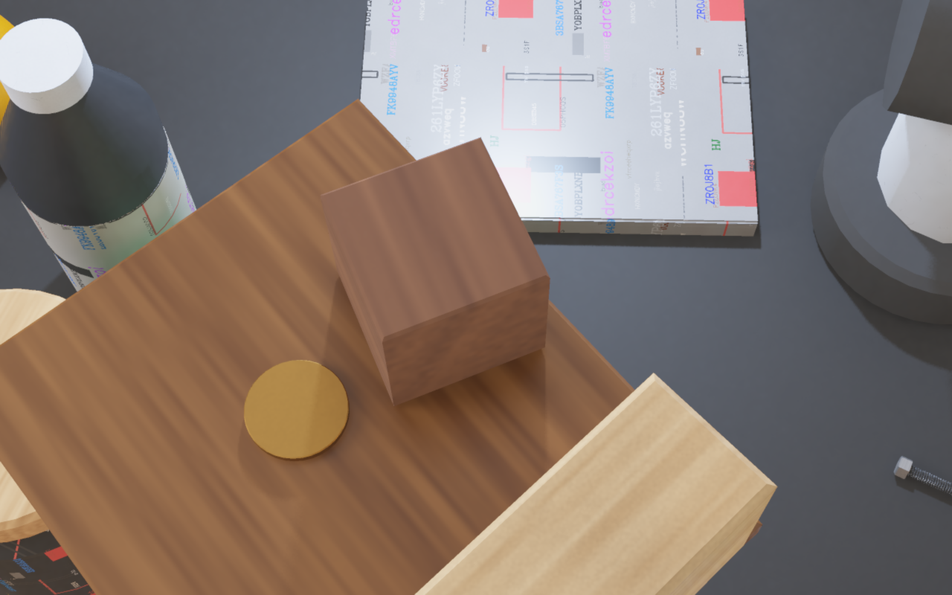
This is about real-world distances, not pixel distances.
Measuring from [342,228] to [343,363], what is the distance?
0.03 metres

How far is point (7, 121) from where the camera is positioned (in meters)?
0.50

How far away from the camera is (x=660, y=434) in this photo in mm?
231

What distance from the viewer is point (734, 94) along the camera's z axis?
644mm

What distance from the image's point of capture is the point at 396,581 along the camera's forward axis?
0.850 feet

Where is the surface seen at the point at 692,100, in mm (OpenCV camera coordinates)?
(99, -90, 643)

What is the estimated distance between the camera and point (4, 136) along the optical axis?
507 millimetres

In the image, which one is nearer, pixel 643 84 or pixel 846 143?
pixel 846 143

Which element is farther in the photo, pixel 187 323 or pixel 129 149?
pixel 129 149

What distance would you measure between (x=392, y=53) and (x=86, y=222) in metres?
0.19

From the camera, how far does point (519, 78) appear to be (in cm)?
65.0

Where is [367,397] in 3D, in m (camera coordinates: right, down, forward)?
(-0.021, 0.019, 0.275)

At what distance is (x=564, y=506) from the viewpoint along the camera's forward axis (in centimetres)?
22.6

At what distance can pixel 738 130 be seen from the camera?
0.64m

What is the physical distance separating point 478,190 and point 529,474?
55 mm

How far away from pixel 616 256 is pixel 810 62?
5.52 inches

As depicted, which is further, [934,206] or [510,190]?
[510,190]
